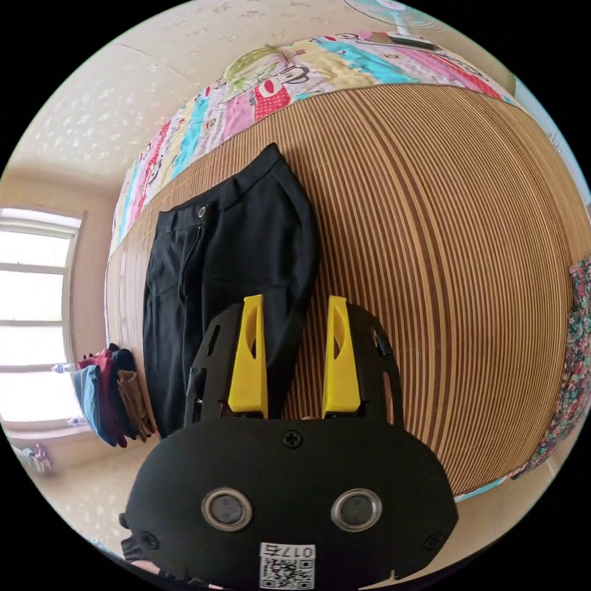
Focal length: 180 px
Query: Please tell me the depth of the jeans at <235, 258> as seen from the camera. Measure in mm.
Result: Around 255mm.
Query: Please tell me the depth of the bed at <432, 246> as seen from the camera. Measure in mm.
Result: Around 162mm.
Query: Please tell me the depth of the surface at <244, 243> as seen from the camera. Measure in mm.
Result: Around 251mm.
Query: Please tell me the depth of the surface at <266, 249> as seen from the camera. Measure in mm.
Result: Around 234mm.
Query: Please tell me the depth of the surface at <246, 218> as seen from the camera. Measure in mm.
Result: Around 253mm.
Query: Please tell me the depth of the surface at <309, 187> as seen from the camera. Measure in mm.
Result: Around 224mm.
